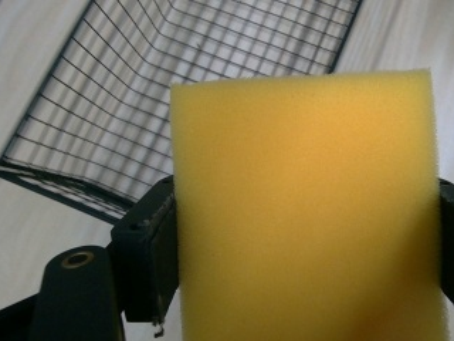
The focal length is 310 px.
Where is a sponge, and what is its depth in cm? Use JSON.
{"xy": [305, 154], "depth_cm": 7.8}
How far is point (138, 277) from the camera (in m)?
0.067
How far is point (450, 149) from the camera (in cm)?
24.2
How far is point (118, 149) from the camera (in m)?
0.240
